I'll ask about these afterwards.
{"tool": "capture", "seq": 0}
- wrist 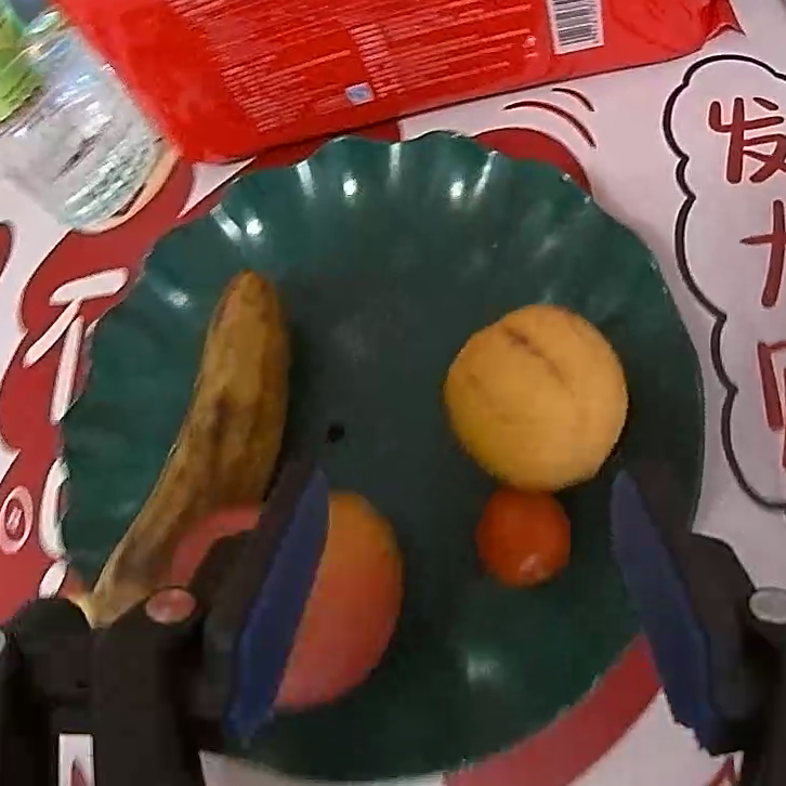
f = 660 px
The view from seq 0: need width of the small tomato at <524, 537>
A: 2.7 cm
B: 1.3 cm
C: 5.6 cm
A: 2.7 cm
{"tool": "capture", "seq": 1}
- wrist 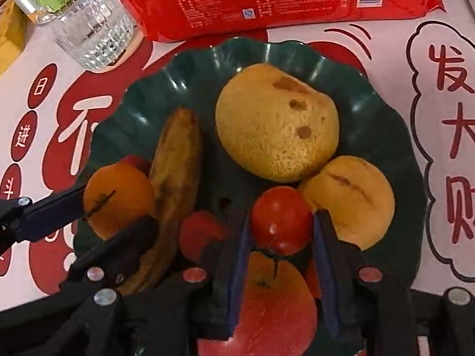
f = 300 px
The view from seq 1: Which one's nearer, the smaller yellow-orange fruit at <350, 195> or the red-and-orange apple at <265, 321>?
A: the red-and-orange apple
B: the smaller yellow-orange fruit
A: the red-and-orange apple
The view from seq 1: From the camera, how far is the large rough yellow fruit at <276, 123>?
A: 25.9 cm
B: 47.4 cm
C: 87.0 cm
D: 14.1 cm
D: 14.1 cm
